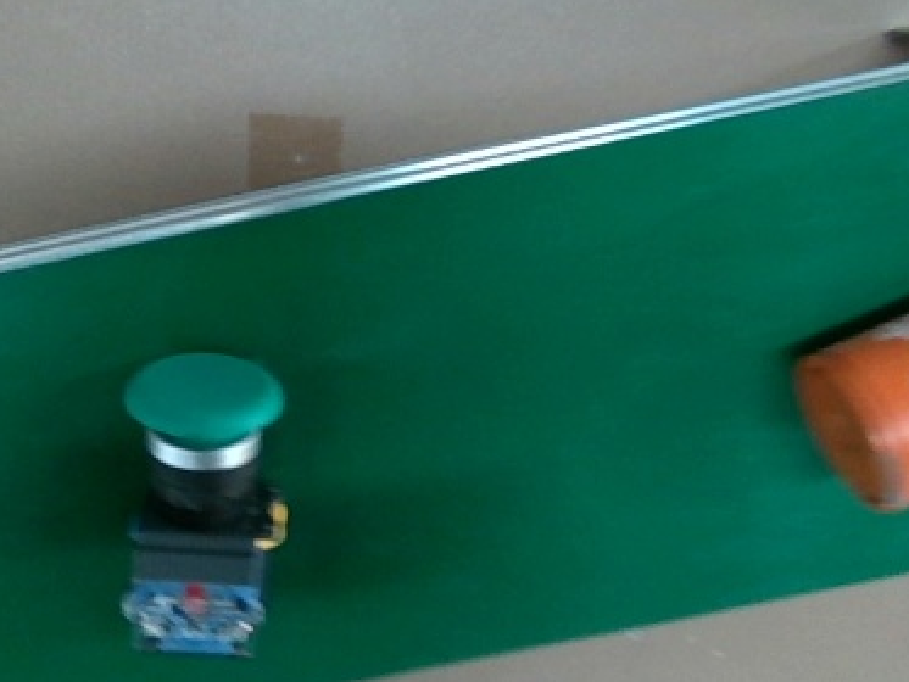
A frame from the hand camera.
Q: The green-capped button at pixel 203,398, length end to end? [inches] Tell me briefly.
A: Best guess, 1.6 inches.
